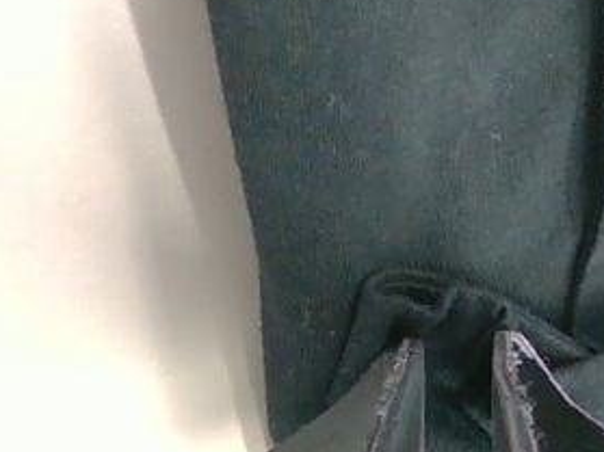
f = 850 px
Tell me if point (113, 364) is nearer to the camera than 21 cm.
Yes
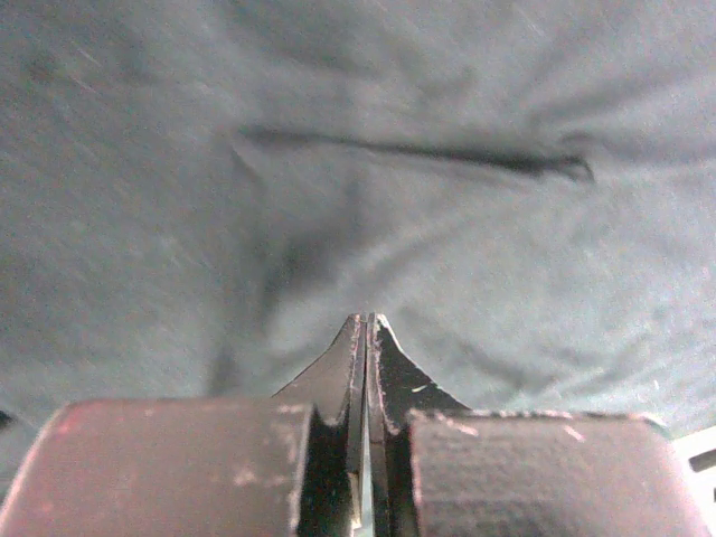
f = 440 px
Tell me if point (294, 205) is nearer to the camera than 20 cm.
Yes
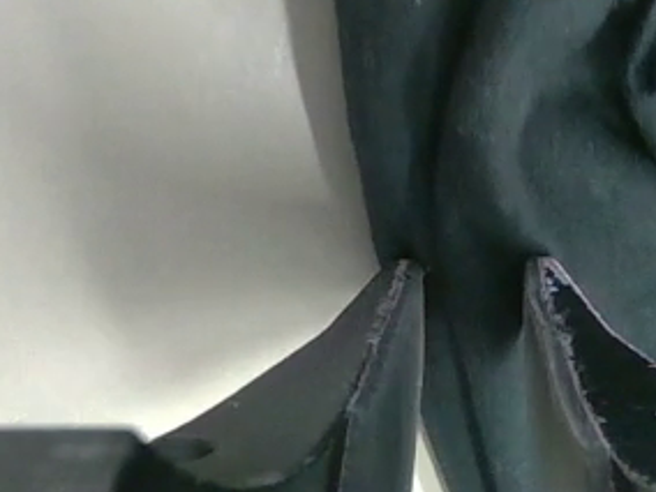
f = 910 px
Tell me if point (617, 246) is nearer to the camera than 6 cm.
No
